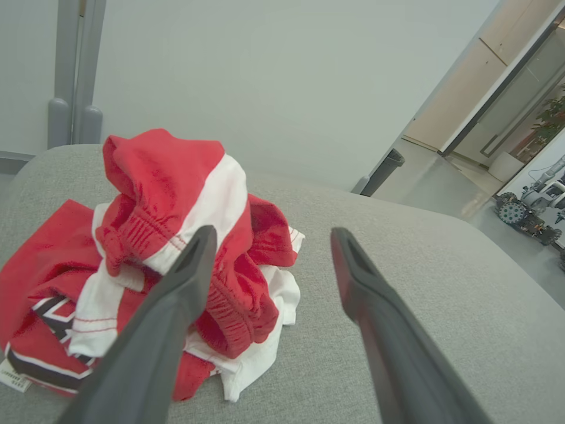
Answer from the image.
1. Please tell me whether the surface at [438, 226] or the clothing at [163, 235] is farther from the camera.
The surface at [438, 226]
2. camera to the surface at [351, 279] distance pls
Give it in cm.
About 8.5 cm
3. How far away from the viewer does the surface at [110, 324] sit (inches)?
About 5.6 in
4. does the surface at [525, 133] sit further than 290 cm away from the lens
Yes
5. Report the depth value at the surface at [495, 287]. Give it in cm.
About 57.9 cm
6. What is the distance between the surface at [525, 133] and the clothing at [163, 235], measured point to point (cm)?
About 513.2 cm
